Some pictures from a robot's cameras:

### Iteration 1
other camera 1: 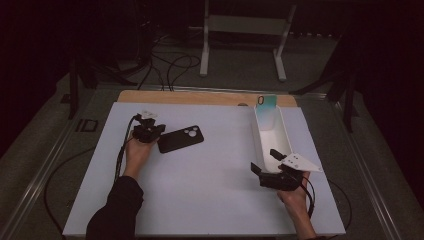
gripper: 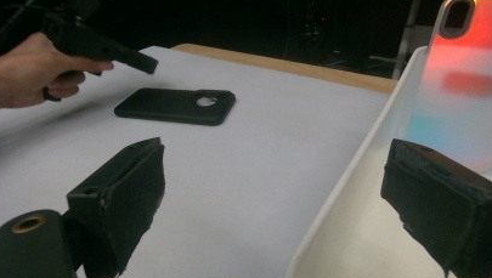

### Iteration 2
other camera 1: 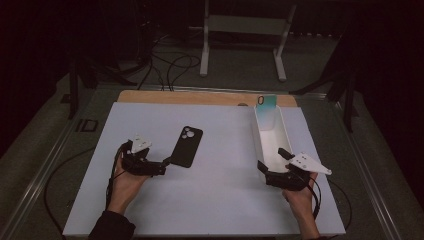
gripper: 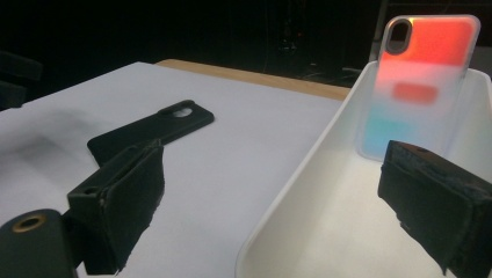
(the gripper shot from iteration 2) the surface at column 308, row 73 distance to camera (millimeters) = 2051
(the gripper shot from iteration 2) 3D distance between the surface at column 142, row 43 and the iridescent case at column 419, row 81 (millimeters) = 1380
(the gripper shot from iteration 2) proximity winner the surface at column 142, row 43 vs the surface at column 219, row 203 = surface at column 219, row 203
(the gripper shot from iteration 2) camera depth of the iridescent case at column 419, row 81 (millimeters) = 252
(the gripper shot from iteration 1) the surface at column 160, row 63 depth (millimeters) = 537
